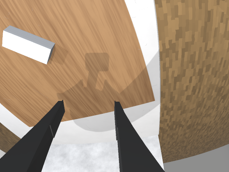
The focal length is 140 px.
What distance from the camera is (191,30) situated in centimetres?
99.4

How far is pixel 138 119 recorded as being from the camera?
1.166 feet

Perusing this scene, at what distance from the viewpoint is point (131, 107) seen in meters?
0.32

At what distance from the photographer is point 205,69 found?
127.8 centimetres

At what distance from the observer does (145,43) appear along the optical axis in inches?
8.17

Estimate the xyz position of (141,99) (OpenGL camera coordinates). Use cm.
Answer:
(5.7, -2.8, -29.7)

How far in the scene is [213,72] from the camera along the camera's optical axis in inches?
51.65

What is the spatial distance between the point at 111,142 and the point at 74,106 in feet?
1.13

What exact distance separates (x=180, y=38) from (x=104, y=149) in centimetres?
100.3

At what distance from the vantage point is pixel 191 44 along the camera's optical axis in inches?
42.67

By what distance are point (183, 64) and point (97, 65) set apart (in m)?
1.23

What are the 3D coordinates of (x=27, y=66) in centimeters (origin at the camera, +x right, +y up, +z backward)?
(-15.8, 3.5, -22.8)

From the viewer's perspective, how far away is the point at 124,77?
253 millimetres

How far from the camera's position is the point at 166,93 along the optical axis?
1522 millimetres

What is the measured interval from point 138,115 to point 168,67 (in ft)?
3.46

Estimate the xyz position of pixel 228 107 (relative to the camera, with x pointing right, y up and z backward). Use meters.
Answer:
(1.866, -0.360, -1.830)
